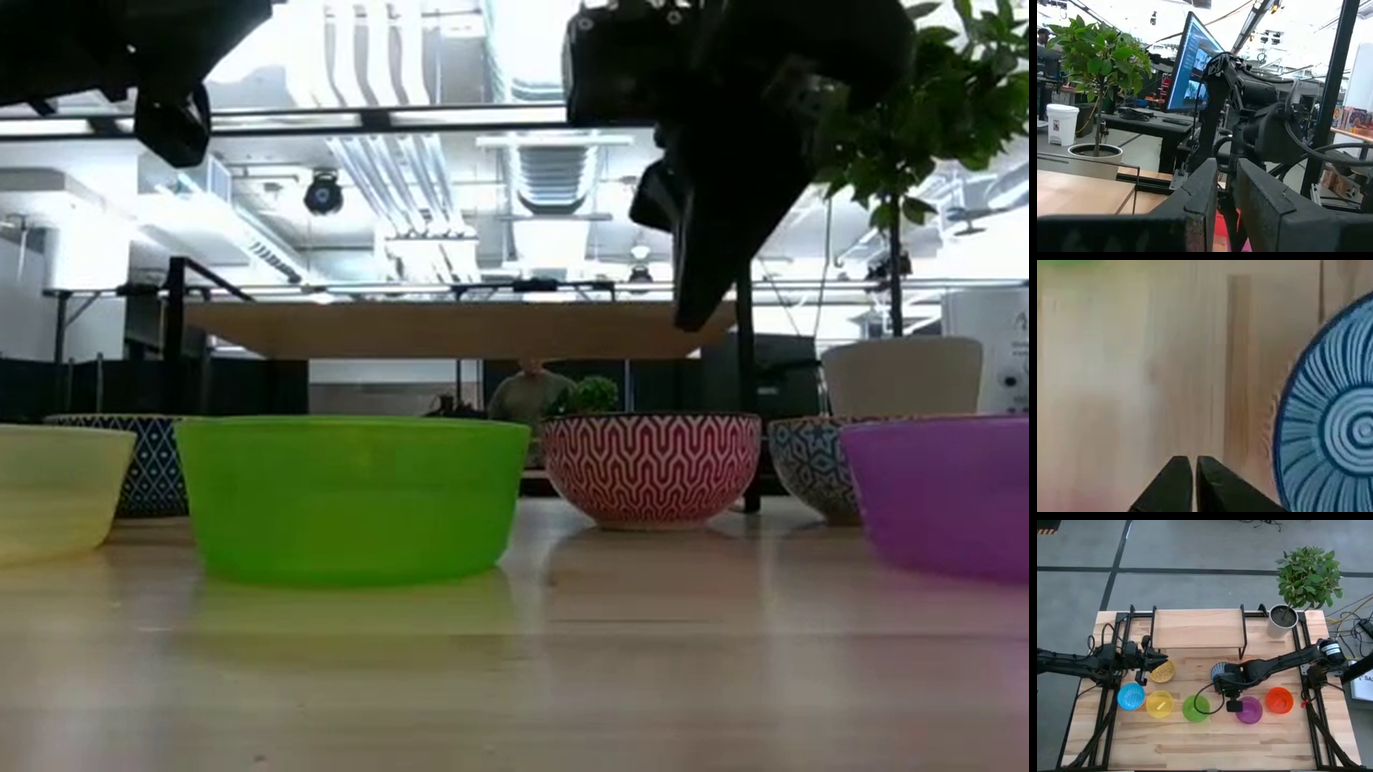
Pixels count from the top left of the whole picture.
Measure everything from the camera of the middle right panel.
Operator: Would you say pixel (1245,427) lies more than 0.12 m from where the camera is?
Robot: Yes
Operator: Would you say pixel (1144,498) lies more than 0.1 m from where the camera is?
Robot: No
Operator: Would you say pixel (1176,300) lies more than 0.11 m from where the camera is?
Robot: Yes
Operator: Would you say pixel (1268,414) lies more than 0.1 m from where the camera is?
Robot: Yes
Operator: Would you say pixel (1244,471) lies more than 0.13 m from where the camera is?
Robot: Yes
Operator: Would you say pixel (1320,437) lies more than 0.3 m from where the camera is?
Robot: No
